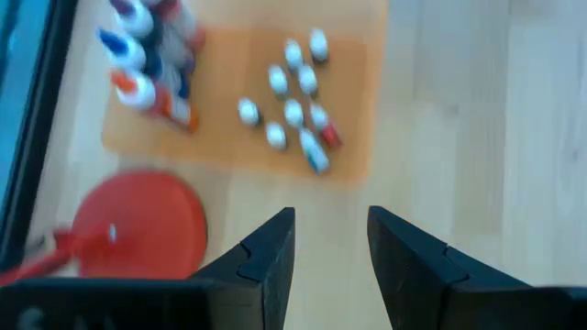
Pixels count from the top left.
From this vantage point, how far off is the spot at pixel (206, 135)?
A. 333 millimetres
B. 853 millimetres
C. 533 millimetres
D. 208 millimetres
A. 333 millimetres
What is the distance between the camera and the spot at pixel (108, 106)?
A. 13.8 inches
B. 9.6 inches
A. 13.8 inches
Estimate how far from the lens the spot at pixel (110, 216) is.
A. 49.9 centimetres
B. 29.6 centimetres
B. 29.6 centimetres
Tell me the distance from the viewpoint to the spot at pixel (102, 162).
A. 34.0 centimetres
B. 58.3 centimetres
A. 34.0 centimetres
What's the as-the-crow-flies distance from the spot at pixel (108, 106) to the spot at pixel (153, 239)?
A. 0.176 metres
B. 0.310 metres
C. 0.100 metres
A. 0.176 metres
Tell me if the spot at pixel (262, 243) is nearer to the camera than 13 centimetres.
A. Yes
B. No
A. Yes
